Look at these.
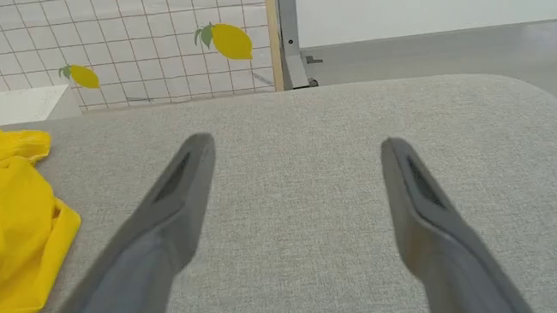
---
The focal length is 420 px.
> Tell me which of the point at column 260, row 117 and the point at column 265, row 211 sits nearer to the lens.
The point at column 265, row 211 is the nearer one.
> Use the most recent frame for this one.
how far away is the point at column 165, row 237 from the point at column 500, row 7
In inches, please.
It's about 46.6 inches.
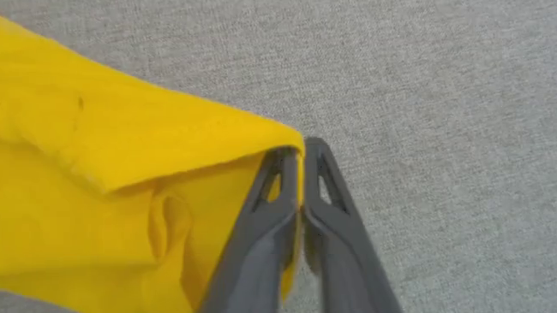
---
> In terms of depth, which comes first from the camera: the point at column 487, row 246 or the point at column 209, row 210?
The point at column 209, row 210 is nearer.
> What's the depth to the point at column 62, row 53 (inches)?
About 5.9 inches.
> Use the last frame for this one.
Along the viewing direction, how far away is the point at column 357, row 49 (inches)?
6.9 inches.
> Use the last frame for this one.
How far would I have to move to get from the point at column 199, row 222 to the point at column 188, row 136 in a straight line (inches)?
Around 1.2 inches.
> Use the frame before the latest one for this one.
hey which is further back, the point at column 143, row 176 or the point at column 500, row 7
The point at column 500, row 7 sits farther back.
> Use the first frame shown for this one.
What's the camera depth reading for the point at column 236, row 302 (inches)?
About 9.8 inches from the camera.
